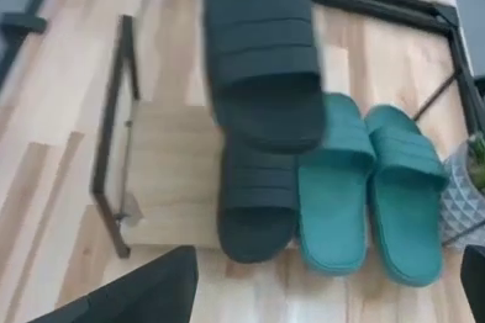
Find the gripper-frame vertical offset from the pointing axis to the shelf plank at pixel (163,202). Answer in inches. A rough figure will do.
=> down by 5 in
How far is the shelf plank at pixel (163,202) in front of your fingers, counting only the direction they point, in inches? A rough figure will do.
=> 13 in
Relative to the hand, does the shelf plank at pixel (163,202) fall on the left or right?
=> left
